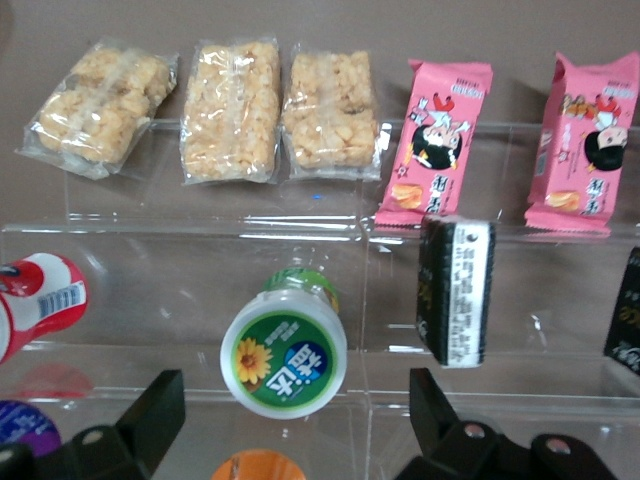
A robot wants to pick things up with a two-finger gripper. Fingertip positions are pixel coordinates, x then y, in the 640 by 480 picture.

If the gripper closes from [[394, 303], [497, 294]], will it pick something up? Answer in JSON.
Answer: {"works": true}

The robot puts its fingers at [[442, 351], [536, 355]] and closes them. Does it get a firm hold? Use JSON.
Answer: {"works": false, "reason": "finger_hits_object"}

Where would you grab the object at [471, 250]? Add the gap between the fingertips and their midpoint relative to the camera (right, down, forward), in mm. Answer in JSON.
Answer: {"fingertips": [[399, 276], [496, 277]], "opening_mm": 55, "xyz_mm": [70, 21, 217]}

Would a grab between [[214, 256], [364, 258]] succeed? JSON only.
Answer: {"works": false, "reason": "slips"}

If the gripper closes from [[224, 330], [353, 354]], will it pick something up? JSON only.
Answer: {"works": true}

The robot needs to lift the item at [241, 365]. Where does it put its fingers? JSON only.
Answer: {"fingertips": [[217, 317], [363, 358]]}

